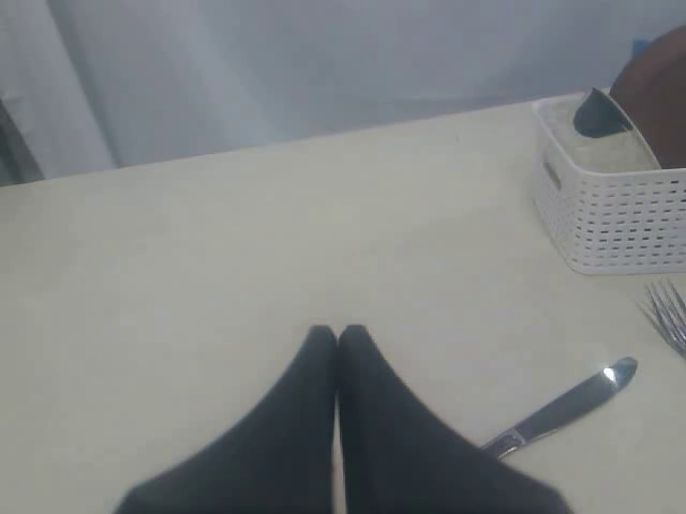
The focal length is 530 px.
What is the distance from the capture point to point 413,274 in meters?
0.419

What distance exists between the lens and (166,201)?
1.836ft

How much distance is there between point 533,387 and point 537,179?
0.199 m

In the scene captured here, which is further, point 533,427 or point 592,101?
point 592,101

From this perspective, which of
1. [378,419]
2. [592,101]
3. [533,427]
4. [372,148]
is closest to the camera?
[378,419]

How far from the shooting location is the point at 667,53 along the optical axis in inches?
14.38

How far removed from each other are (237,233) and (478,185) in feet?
0.783

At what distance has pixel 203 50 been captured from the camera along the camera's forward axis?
0.648 metres

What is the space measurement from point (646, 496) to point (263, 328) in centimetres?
24.9

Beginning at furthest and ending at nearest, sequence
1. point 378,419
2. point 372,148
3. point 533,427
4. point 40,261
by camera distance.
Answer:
point 372,148, point 40,261, point 533,427, point 378,419

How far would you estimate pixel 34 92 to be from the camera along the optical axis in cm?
65.3

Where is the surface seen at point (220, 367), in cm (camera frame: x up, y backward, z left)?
(-9.2, -36.0, 8.2)

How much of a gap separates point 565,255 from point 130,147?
1.825 feet

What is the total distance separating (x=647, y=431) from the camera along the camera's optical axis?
290 mm

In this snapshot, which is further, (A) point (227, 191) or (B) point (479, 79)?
(B) point (479, 79)

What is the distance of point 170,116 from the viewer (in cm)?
68.9

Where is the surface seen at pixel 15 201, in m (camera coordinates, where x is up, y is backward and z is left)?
(0.035, -0.596, 0.364)

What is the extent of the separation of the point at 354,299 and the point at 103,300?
0.678ft

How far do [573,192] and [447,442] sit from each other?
1.140 ft

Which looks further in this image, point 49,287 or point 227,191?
point 227,191

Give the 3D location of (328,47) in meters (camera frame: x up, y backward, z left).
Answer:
(0.234, -0.667, 0.016)

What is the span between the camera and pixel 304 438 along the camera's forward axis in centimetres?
6.9

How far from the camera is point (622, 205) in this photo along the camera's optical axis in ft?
1.147
